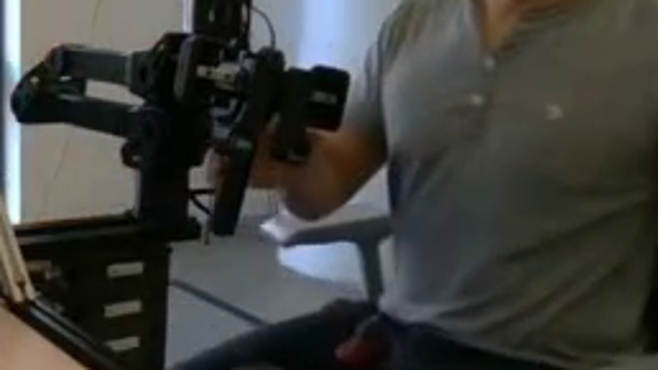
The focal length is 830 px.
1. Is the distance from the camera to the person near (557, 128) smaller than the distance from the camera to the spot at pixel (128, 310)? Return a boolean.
true
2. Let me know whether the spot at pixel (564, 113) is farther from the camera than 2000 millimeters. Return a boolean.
false
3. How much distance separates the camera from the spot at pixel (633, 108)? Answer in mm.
840 millimeters
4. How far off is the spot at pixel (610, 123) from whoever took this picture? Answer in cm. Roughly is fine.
84 centimeters
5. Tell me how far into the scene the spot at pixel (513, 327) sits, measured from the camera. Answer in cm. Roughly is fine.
91 centimeters
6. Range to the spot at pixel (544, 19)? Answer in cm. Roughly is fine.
87 centimeters
